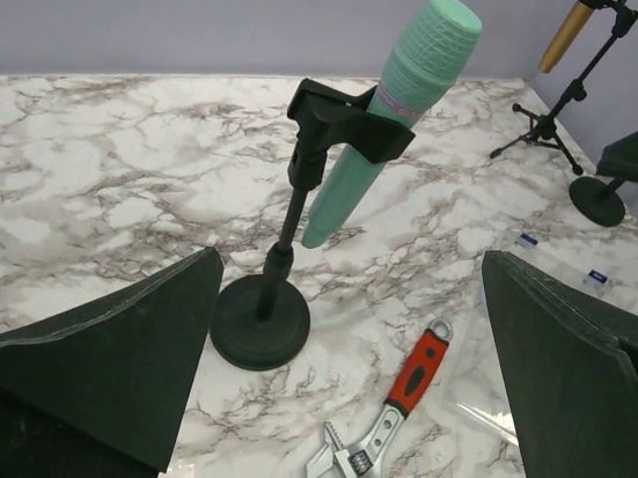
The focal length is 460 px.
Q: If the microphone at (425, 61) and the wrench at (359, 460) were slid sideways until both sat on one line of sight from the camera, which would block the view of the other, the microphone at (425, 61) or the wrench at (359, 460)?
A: the microphone
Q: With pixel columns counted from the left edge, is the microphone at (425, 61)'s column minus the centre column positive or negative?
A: positive
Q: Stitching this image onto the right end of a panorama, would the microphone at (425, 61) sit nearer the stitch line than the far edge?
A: no
